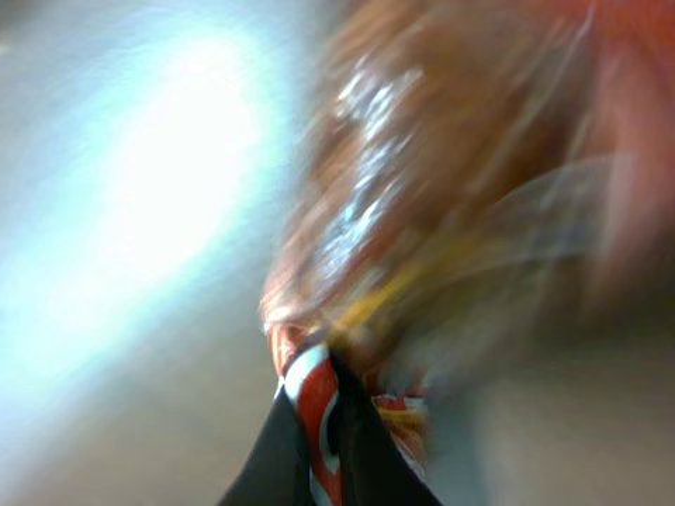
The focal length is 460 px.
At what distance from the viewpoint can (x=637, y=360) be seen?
9.6 centimetres

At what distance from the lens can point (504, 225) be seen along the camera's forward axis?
0.095 m

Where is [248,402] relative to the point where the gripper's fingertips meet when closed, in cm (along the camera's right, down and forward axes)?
(-1.8, 0.5, 2.5)

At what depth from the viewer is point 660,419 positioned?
10.0cm

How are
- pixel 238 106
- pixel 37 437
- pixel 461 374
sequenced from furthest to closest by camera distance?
pixel 37 437 > pixel 461 374 > pixel 238 106

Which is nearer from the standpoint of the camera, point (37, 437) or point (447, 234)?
point (447, 234)

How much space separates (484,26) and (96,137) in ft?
0.246

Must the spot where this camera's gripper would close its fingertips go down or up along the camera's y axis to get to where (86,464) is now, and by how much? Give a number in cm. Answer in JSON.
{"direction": "down", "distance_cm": 3.8}

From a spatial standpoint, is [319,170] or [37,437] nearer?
[319,170]

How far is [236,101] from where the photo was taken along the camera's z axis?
0.078 m

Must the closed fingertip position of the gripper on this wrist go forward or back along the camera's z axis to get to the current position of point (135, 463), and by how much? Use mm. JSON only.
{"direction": "forward", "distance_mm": 50}

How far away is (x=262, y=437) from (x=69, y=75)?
0.238 ft

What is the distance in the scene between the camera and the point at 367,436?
0.225 feet

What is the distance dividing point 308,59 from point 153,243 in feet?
0.170

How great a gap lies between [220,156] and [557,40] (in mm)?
65

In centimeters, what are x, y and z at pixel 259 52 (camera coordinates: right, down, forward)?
(-1.3, -3.3, 7.4)

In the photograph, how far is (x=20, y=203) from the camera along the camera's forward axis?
9.8cm

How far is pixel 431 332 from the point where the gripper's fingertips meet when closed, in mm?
32

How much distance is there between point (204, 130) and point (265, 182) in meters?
0.014

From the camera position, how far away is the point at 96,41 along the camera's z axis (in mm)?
77

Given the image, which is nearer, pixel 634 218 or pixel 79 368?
pixel 634 218

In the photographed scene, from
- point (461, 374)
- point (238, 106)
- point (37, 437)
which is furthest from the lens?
point (37, 437)

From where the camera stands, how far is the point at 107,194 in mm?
93

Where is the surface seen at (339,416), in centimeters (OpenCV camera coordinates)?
(0.0, 2.9, 8.2)

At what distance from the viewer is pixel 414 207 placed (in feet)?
0.292

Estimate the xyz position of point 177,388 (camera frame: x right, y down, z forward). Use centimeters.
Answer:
(-4.4, 3.7, 12.2)
